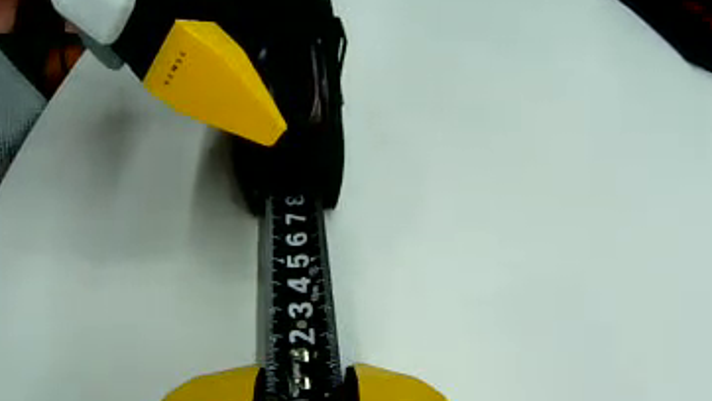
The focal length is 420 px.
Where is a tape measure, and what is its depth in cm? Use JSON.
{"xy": [303, 348], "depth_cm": 11.3}
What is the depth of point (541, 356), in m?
0.12
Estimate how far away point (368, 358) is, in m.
0.13
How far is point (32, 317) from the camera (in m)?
0.14
